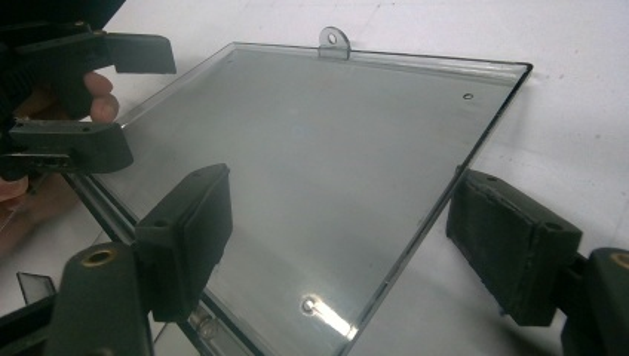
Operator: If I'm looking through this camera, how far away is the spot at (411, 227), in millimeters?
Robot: 110 mm
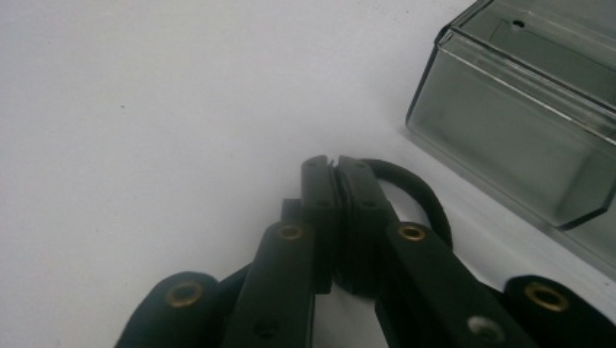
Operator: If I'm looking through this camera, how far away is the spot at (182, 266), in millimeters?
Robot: 100 mm
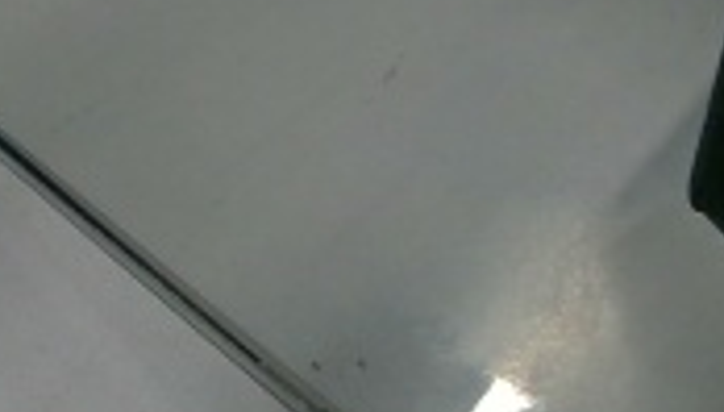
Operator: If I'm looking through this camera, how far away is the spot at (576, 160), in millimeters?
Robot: 148 mm
